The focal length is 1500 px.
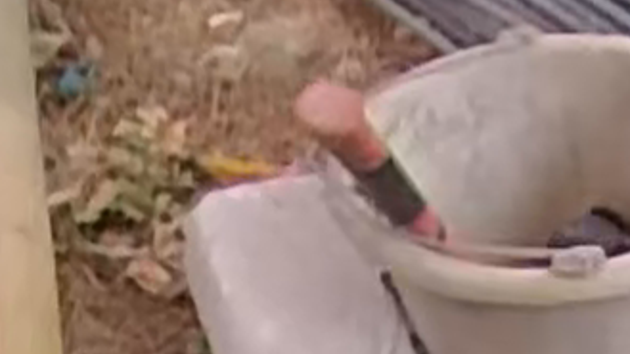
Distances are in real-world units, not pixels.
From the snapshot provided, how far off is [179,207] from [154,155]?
0.064m

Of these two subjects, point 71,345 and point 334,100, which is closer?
point 334,100

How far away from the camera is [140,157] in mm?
1155

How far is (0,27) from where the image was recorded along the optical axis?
3.745 ft

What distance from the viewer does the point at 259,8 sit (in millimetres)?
1315

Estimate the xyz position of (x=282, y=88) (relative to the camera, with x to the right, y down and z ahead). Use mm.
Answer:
(-27, -73, 1253)

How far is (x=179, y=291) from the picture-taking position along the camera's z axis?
102.7 cm

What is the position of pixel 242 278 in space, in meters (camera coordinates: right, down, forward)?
(-0.044, 0.062, 0.912)

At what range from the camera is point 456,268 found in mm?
771

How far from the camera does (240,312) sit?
0.896m

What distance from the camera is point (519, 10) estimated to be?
1.255m

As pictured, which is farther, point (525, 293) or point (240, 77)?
point (240, 77)

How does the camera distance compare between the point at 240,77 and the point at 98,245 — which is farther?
the point at 240,77

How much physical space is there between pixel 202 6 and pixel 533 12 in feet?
0.947

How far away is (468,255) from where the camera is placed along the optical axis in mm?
771

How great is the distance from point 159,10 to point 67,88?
147 millimetres

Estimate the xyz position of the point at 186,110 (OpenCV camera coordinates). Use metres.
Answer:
(-0.103, -0.054, 1.213)

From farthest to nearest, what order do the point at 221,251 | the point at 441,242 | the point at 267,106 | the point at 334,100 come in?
the point at 267,106
the point at 221,251
the point at 441,242
the point at 334,100

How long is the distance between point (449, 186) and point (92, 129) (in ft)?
1.186

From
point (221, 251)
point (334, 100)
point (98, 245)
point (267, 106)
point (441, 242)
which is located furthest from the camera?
point (267, 106)

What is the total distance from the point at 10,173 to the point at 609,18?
1.761ft

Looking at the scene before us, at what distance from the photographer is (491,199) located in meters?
0.991

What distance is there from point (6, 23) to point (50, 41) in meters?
0.090
